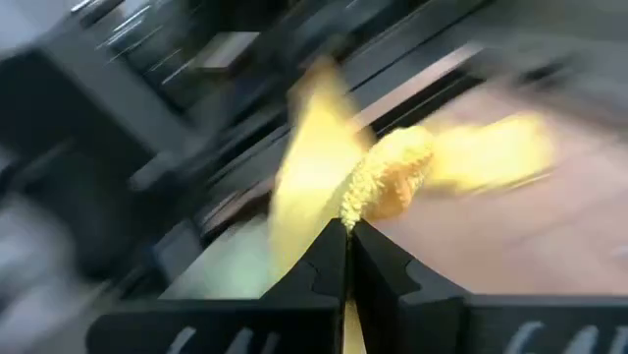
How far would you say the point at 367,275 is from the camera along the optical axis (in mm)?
79

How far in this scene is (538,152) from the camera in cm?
47.6

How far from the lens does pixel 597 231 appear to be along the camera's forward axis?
14.21 inches

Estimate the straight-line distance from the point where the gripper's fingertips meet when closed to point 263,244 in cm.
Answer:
52.2

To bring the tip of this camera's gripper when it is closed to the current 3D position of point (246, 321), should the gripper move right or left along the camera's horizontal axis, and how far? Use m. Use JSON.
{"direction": "left", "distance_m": 0.018}

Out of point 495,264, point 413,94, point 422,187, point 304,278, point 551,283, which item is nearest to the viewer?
point 304,278

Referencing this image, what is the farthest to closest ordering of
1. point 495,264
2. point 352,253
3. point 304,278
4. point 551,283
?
point 495,264, point 551,283, point 352,253, point 304,278

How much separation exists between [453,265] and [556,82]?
38.6cm

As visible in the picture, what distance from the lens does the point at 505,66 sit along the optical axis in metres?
0.640

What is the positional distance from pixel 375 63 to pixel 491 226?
9.458ft

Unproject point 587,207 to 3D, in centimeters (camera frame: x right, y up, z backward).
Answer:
(32.9, -3.6, -38.4)

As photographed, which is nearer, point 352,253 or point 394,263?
point 394,263

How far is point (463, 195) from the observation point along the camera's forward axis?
493 millimetres

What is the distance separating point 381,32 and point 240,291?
330.3 cm

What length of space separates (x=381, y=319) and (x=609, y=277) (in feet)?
1.284

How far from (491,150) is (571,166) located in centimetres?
10.4

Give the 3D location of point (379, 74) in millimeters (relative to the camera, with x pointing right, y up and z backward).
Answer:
(557, 954, -2903)

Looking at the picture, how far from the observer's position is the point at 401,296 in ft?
0.192

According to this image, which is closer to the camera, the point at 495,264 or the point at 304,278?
the point at 304,278

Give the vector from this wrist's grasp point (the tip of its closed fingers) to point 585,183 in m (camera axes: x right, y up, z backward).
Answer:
(0.334, 0.013, -0.297)

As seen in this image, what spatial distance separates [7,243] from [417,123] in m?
1.424

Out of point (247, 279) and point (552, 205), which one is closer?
point (552, 205)

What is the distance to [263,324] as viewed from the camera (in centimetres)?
3.5

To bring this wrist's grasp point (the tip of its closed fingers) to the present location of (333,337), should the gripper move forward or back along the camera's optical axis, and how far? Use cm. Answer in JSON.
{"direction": "back", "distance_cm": 7.2}

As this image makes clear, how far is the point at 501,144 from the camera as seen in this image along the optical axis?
0.498 m

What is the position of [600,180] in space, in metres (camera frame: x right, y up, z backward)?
(0.357, -0.002, -0.399)

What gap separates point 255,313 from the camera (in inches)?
1.36
